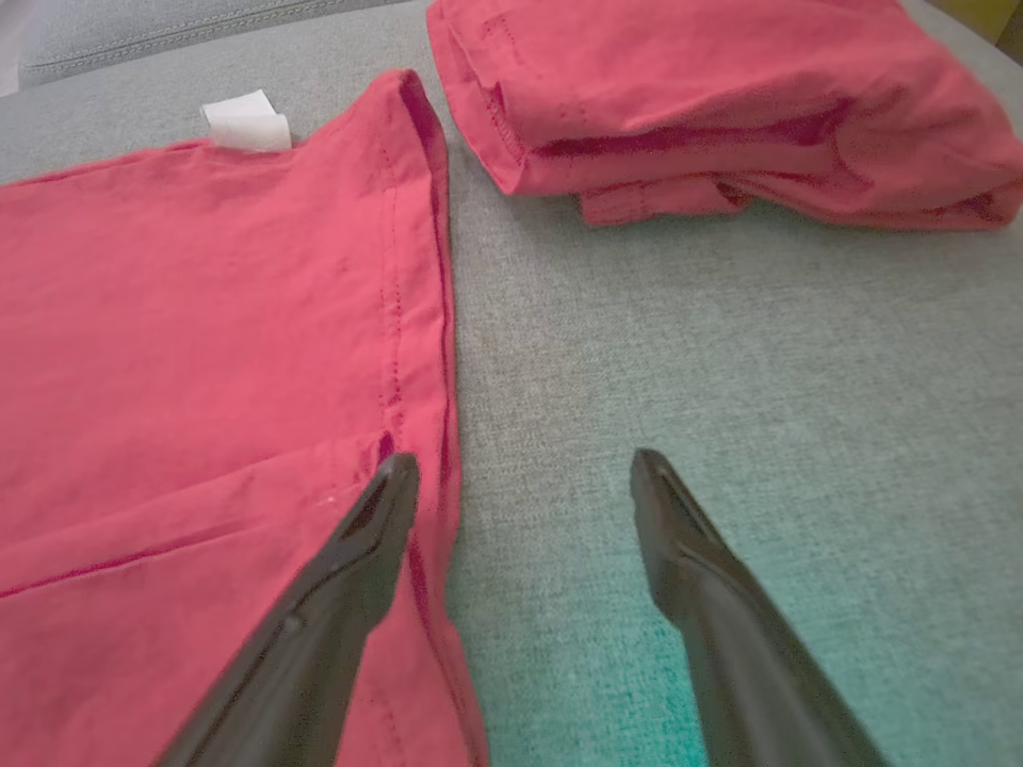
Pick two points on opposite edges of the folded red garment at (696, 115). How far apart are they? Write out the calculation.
Real size: about 15.7 cm
Endpoints: (452, 115), (1006, 115)
Apparent size = 1006 - 452 = 554 px
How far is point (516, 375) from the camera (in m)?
0.137
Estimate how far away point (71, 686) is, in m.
0.106
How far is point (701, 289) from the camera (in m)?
0.147
